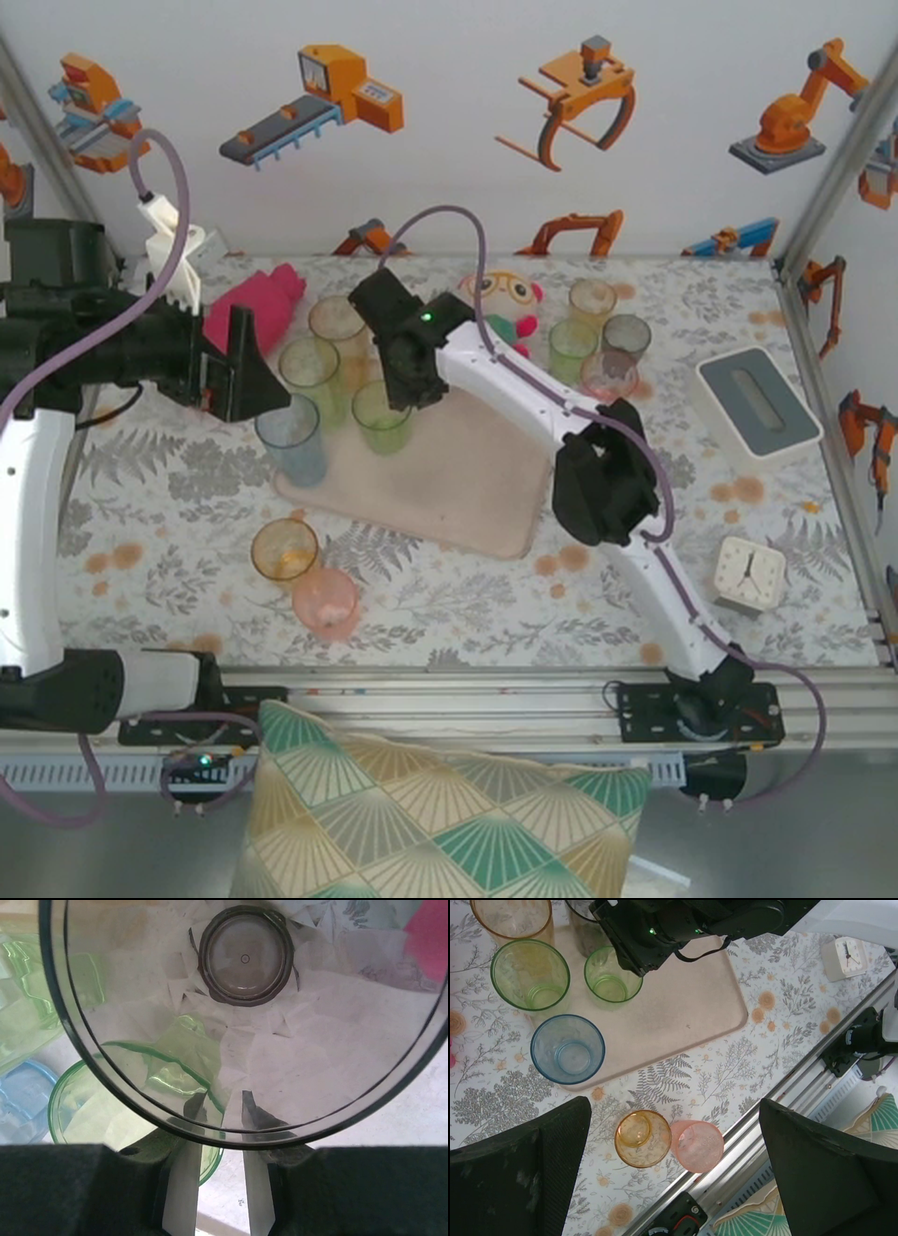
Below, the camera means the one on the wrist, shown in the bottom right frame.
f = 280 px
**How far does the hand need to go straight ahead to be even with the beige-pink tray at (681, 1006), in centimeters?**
roughly 33.9cm

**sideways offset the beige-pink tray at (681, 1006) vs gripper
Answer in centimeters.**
right by 1.3cm

